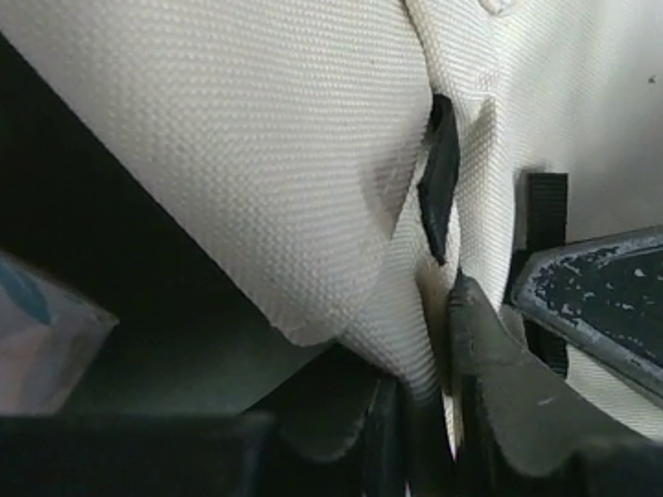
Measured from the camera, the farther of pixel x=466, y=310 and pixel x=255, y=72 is pixel x=466, y=310.
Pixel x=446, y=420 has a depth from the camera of 118 mm.
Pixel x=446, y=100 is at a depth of 134 mm.
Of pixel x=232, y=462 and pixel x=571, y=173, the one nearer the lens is pixel x=232, y=462.
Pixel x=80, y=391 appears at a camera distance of 122 mm.
